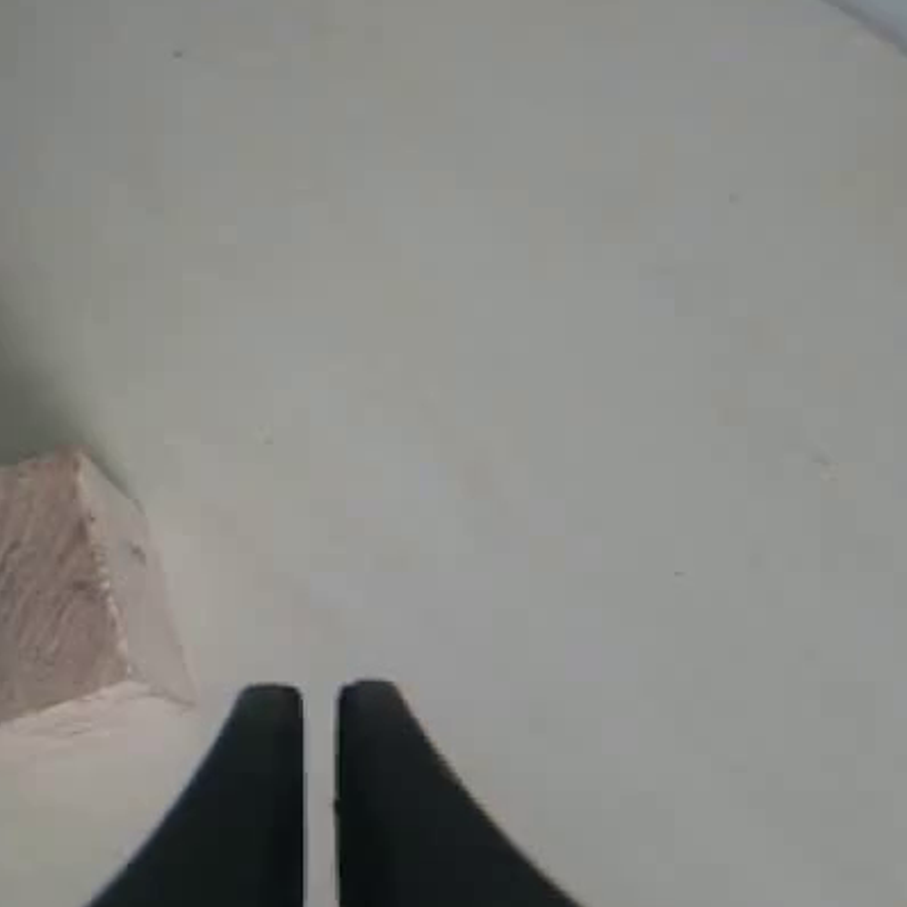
1. In order to align with the small wood cube at column 7, row 591, should the arm translate left or right?
In the photo, the small wood cube at column 7, row 591 is found to the left of the gripper.
